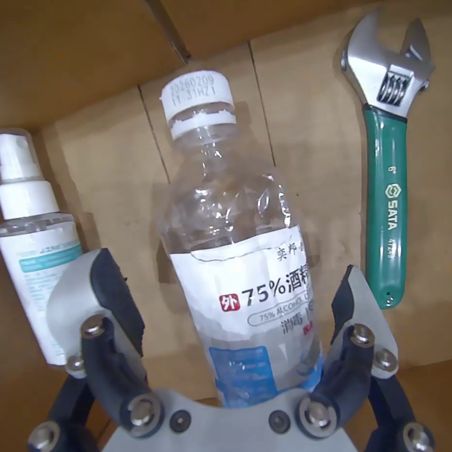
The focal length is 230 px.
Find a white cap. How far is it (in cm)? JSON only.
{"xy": [198, 93], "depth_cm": 8.7}
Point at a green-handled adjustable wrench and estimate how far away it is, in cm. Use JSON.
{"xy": [388, 192], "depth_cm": 12.2}
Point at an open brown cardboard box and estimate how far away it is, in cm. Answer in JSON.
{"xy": [76, 56], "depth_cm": 8.7}
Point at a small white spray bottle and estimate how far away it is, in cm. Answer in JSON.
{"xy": [33, 241], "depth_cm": 12.5}
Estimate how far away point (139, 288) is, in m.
0.16
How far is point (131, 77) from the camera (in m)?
0.11
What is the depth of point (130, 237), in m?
0.15
